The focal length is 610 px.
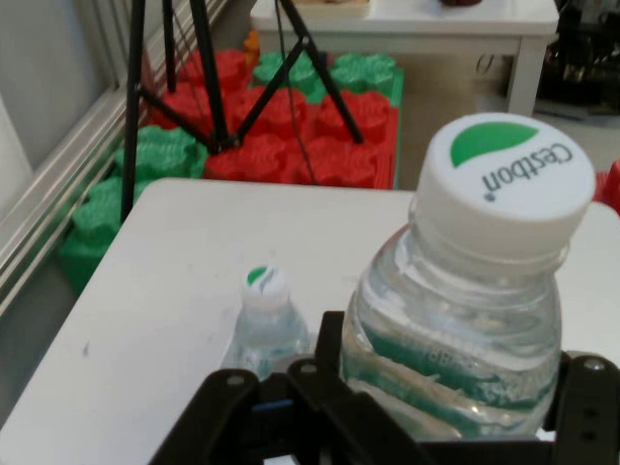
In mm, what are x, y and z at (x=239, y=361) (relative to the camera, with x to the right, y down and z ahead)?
(-52, 95, 448)

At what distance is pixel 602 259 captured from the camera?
68.0cm

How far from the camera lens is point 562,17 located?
1.954 metres

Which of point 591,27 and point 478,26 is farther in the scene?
point 591,27

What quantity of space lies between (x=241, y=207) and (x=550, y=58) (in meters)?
1.508

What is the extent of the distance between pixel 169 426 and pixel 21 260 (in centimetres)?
36.1

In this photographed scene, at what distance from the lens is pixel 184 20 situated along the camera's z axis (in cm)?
127.4

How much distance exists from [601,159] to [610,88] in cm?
24.8

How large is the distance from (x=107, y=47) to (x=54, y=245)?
0.396m

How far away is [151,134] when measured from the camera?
1025 mm

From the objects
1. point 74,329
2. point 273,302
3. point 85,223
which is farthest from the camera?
point 85,223

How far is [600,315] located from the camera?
62.0 centimetres

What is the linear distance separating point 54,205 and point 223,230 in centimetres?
27.3

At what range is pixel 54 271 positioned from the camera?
1.006 m

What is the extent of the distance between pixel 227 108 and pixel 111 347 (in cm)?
57.8

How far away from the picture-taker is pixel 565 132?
189.7cm

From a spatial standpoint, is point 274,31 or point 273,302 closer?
point 273,302

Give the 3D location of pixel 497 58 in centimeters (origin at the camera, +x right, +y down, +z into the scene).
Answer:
(67.6, -63.2, 223.3)

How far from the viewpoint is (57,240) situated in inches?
33.97

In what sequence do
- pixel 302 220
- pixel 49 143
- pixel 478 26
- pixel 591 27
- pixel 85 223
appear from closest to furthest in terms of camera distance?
pixel 302 220
pixel 85 223
pixel 49 143
pixel 478 26
pixel 591 27

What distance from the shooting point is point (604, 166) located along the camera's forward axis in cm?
175.6

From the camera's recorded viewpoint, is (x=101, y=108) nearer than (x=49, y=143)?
No

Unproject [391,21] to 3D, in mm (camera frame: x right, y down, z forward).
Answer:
(159, -411, 1200)
